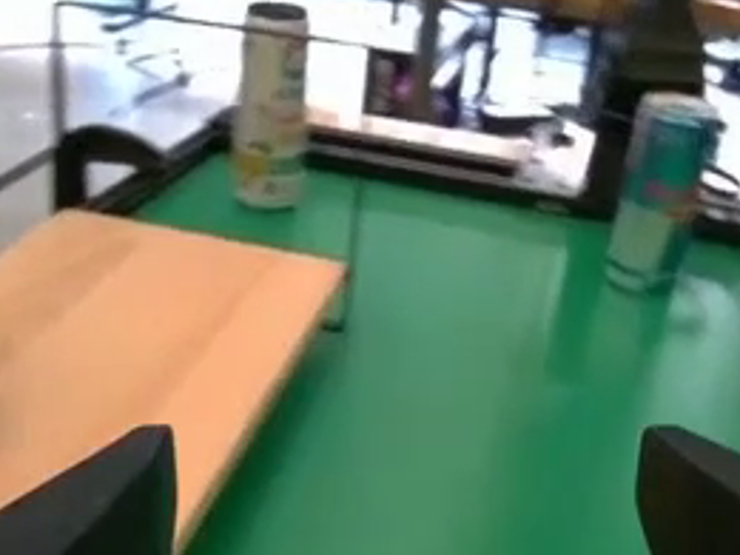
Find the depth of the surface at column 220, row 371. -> 46.3 centimeters
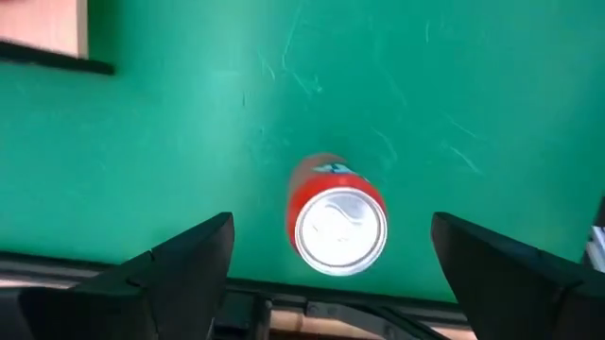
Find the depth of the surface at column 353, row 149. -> 30.6 centimeters
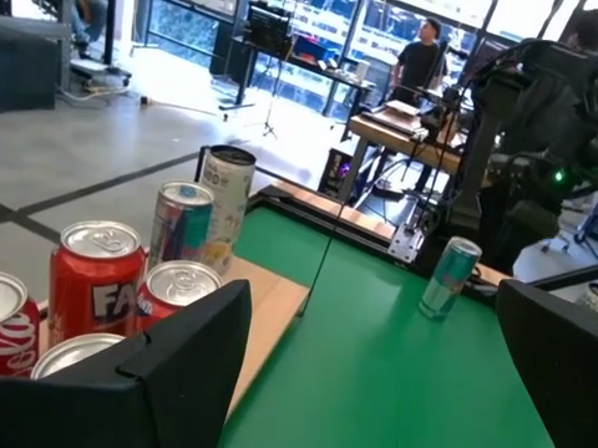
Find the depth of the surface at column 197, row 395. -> 7.7 centimeters
